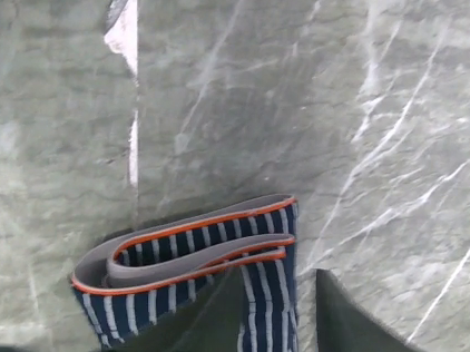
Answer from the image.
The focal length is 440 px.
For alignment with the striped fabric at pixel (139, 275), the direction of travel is left.
